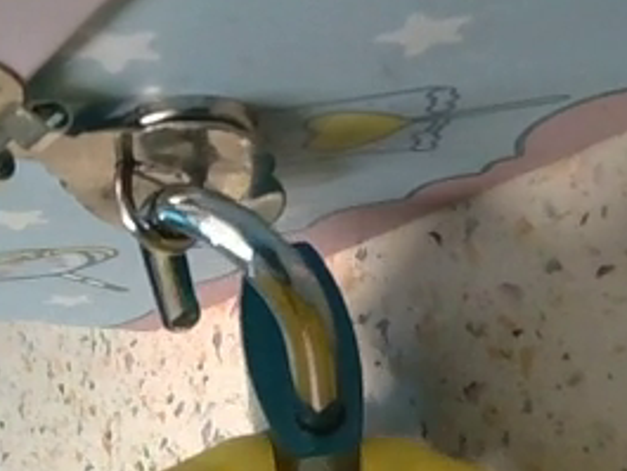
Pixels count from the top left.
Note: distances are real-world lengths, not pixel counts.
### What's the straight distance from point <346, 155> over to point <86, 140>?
approx. 27 millimetres

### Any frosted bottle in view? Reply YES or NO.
NO

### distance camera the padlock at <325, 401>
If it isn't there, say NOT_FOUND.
approx. 88 millimetres

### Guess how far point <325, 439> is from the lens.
approx. 90 millimetres

